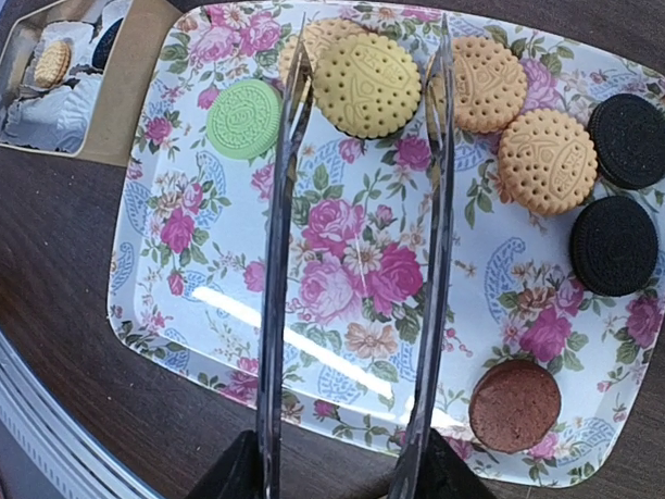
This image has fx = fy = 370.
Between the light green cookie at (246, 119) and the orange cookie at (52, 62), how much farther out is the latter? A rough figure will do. 5 centimetres
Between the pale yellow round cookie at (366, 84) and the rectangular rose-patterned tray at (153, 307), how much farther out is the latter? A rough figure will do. 6 centimetres
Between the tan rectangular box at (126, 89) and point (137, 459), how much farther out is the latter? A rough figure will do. 5 centimetres
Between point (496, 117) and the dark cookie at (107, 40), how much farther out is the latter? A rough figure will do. 6 centimetres
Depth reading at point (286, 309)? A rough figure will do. 18 centimetres
